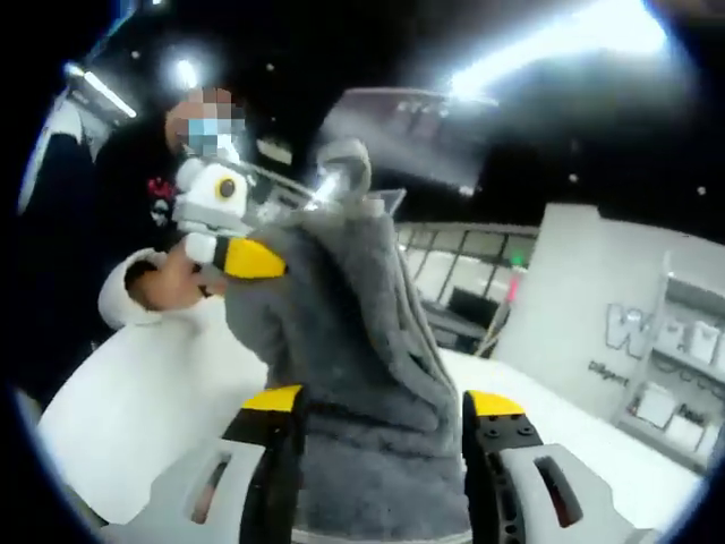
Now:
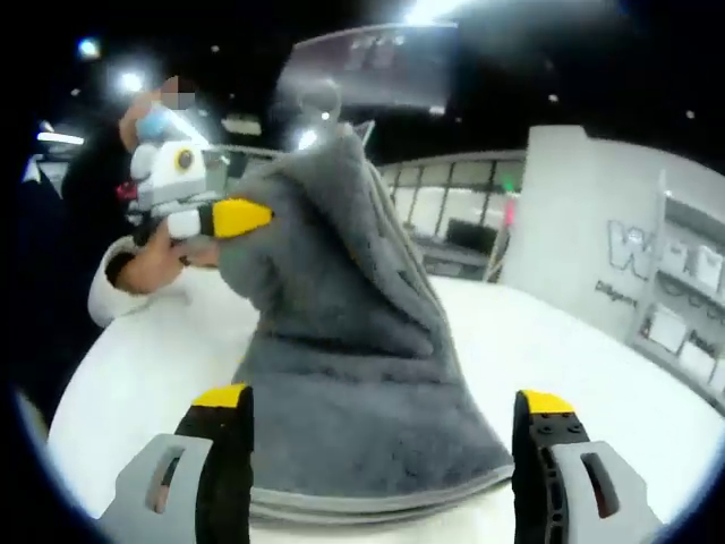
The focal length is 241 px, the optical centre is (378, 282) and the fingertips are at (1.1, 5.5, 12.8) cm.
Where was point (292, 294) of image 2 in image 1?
[298, 353]
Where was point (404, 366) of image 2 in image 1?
[405, 438]
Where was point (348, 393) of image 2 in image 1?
[348, 456]
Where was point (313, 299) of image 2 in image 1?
[319, 363]
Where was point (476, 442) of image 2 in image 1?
[455, 508]
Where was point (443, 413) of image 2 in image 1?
[431, 482]
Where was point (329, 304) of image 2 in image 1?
[335, 371]
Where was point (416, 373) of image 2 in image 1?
[414, 446]
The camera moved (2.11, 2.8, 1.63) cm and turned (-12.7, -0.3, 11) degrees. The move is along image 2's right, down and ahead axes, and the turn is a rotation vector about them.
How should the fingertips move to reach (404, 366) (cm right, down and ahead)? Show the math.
Match in image 1: (405, 438)
Lens distortion: too large to triangulate
Estimated depth ≈ 17.9 cm
Right of the camera ≈ 2.1 cm
Down from the camera ≈ 6.6 cm
From the fingertips = (right, down, depth) − fingertips = (2.1, 6.6, 17.9) − (1.1, 5.5, 12.8) = (1.0, 1.1, 5.1) cm
Between the fingers? no
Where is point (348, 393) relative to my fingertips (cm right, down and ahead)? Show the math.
Match in image 1: (348, 456)
Lens distortion: too large to triangulate
Estimated depth ≈ 15.4 cm
Right of the camera ≈ -2.1 cm
Down from the camera ≈ 7.8 cm
From the fingertips = (right, down, depth) − fingertips = (-2.1, 7.8, 15.4) − (1.1, 5.5, 12.8) = (-3.2, 2.3, 2.6) cm
Between the fingers? no
